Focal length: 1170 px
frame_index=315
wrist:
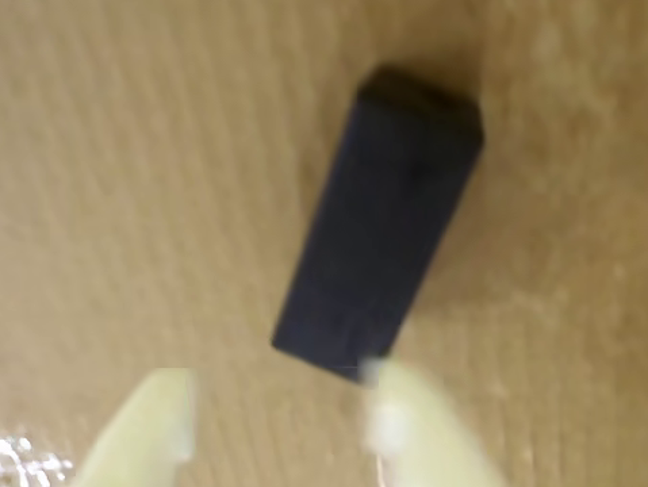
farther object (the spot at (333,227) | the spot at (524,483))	The spot at (524,483).
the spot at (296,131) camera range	6 inches.
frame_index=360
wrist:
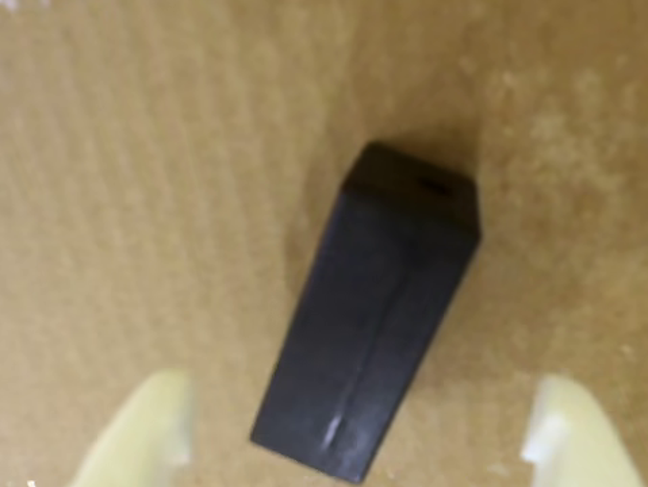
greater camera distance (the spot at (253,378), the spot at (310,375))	The spot at (253,378).
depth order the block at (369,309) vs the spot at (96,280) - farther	The spot at (96,280).
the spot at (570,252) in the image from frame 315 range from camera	6 inches.
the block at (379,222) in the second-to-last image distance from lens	5 inches.
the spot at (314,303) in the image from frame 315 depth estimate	5 inches.
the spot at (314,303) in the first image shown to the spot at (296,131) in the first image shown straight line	1 inch.
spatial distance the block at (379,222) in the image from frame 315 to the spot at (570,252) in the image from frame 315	1 inch.
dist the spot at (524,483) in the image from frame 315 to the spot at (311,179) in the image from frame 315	2 inches.
